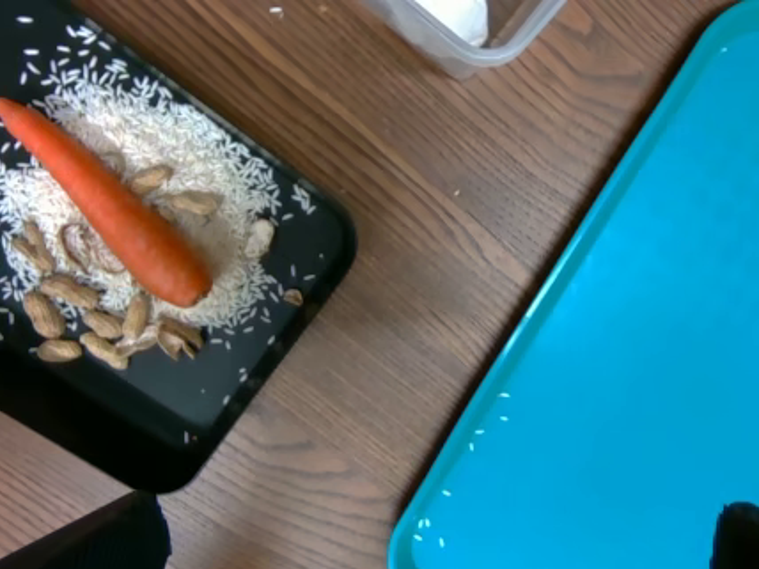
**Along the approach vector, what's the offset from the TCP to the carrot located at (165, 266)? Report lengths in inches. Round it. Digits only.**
8

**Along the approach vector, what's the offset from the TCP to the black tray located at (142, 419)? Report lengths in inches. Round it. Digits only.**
8

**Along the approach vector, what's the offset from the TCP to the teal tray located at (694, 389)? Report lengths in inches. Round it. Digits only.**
9

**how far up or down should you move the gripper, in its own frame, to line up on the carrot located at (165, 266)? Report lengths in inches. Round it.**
down: 1

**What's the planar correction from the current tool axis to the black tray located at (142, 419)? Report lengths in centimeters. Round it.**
left: 17 and down: 12

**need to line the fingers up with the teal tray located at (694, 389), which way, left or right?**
right

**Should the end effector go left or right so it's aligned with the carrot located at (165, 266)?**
left

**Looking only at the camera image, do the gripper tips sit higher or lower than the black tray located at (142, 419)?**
lower

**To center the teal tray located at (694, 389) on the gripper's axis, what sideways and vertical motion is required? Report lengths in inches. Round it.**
right: 6 and down: 5

